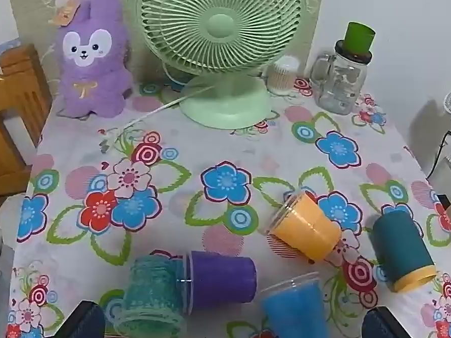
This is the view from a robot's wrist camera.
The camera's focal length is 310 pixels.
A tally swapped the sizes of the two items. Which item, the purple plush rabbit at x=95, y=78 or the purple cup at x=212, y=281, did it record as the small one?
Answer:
the purple plush rabbit
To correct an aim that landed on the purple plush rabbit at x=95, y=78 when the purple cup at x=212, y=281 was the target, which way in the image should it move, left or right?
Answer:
right
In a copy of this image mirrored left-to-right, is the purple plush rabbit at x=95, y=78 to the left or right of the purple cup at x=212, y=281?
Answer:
right
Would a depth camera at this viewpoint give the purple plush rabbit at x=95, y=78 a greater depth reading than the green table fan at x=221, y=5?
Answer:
yes
